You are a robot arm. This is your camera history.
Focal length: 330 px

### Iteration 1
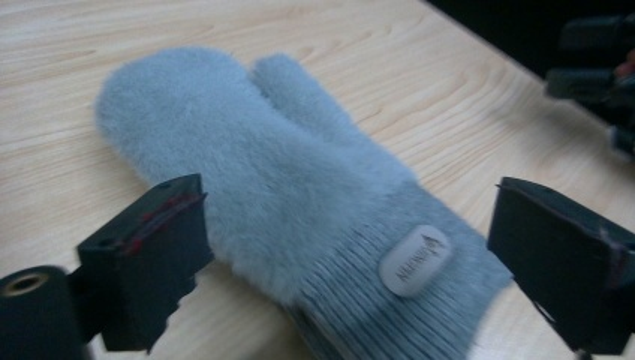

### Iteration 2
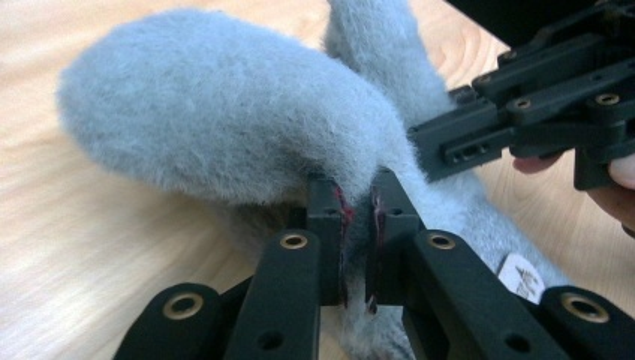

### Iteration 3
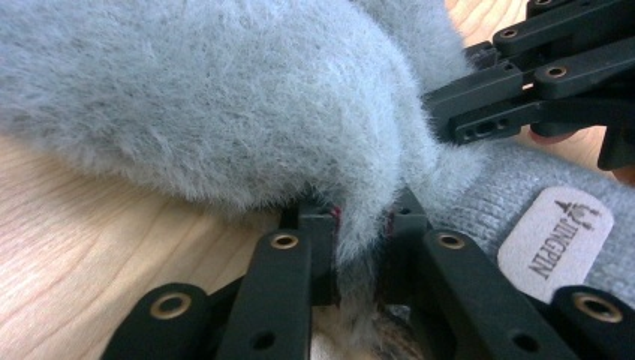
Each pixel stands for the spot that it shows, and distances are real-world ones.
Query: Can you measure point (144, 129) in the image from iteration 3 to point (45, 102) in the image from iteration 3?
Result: 2.3 cm
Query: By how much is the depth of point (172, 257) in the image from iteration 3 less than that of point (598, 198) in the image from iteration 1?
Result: 16.7 cm
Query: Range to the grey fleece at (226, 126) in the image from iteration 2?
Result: 9.0 cm
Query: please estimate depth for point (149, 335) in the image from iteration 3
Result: 4.9 cm
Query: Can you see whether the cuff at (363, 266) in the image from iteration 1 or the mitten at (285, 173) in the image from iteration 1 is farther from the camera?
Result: The mitten
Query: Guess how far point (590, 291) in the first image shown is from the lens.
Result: 6.2 cm
